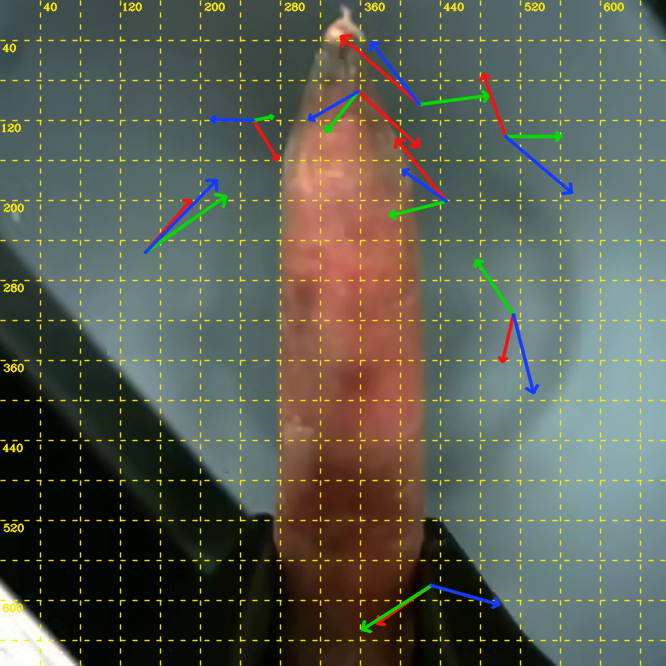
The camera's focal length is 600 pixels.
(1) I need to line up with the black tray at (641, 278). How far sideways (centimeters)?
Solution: right by 7.2
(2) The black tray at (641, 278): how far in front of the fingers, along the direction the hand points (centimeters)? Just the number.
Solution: 6.6
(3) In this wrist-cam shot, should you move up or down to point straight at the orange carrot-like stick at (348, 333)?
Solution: up
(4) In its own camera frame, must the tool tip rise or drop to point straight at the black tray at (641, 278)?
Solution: up
